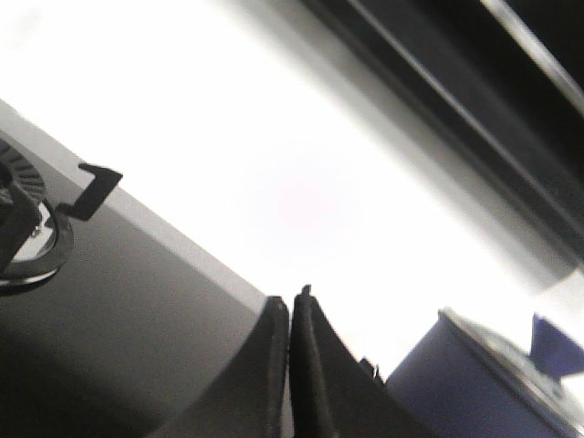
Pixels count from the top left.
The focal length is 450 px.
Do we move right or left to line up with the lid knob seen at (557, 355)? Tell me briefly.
My answer: right.
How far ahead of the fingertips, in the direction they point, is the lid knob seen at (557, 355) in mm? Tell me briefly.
187 millimetres in the pointing direction.
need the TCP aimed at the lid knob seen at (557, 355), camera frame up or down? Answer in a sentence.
I'd say down.
